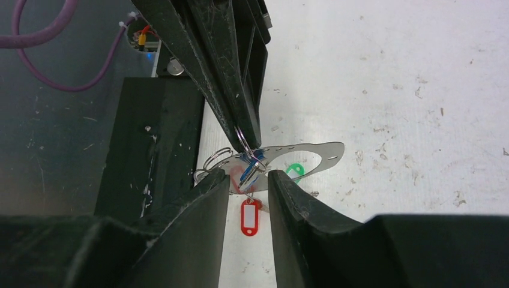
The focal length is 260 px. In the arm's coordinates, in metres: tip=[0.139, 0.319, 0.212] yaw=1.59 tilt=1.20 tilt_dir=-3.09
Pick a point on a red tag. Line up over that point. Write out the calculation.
Red tag: at (249, 207)
Going straight down, the gripper lands at: (261, 207)
Offset right in the picture ≈ -0.016 m
Offset up in the picture ≈ 0.001 m
Picture right, in the arm's axes = (cos(yaw), sin(yaw)) = (cos(1.59), sin(1.59)) = (-0.019, 1.000)
Picture up, in the arm's axes = (-sin(yaw), cos(yaw)) = (-1.000, -0.019)
Move = offset right · picture right + offset up · picture up = -0.016 · (-0.019, 1.000) + 0.001 · (-1.000, -0.019) = (-0.001, -0.016) m
Target = tip + move = (0.139, 0.319) + (-0.001, -0.016) = (0.138, 0.303) m
Length of the move = √((-0.001)² + (-0.016)²) = 0.016 m
Already lined up (within 0.02 m)? 0.016 < 0.02, so yes
